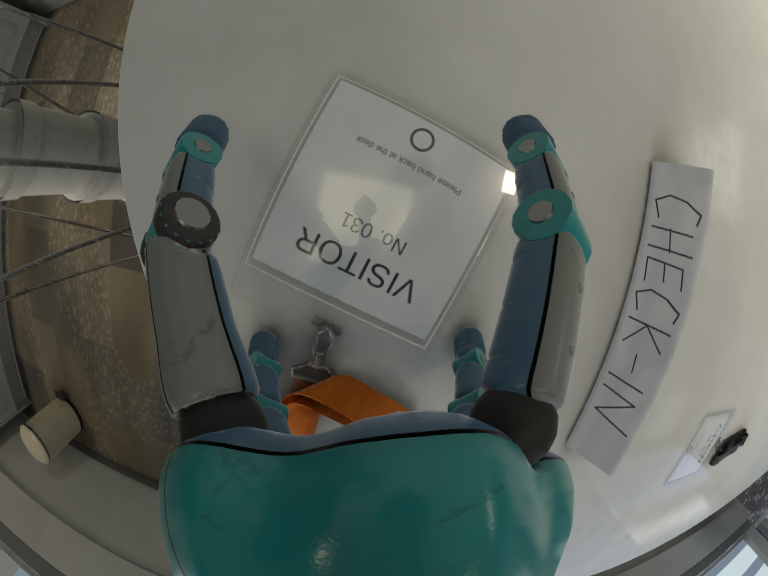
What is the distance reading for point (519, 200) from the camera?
71 mm

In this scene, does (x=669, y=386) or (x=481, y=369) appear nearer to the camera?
(x=481, y=369)

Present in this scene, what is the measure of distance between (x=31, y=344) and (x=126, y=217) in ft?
3.987

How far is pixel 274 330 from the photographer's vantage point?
0.162m

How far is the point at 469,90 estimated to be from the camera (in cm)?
13.8

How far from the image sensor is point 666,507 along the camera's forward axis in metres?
0.263

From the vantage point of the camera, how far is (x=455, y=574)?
2.2 cm

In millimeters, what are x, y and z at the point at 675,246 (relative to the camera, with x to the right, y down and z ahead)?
(176, -25, 138)

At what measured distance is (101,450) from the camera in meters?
1.218

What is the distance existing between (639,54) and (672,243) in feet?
0.448

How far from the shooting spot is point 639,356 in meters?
0.155

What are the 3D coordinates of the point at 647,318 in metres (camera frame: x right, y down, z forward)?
(0.164, 0.019, 0.153)

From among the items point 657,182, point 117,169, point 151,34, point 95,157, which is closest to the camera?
point 151,34

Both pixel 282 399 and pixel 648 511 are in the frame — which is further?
pixel 648 511

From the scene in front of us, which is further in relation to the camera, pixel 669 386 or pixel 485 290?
pixel 669 386

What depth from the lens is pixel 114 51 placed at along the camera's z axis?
2.525ft

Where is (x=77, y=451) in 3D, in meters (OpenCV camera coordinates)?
(-1.875, 1.000, 1.143)

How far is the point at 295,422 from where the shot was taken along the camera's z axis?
16.0cm

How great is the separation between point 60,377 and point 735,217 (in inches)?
94.29

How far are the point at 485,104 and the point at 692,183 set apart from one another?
0.458ft

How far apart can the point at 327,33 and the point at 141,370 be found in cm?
151.4

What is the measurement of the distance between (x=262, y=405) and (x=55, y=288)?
1794 millimetres

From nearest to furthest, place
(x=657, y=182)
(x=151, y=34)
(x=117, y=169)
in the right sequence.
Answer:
(x=151, y=34) → (x=657, y=182) → (x=117, y=169)
